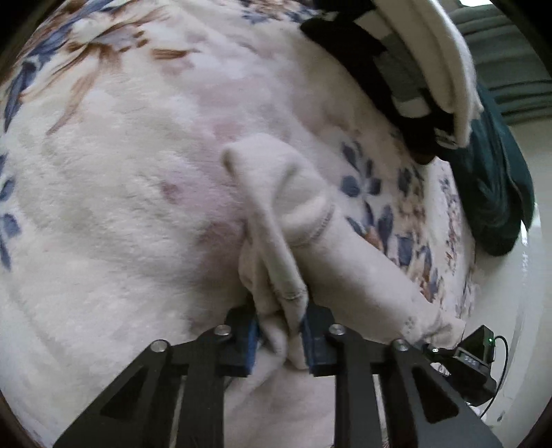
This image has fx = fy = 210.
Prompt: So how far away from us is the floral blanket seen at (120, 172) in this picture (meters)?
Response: I'd say 0.075 m.

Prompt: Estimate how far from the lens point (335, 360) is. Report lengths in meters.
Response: About 0.068 m from the camera.

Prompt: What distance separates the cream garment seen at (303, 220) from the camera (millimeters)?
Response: The camera is 91 mm from the cream garment seen at (303, 220).

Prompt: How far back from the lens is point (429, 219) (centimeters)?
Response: Point (429, 219) sits about 26.8 cm away.

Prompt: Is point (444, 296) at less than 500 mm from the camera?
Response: Yes.

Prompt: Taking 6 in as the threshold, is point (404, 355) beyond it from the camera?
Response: No.

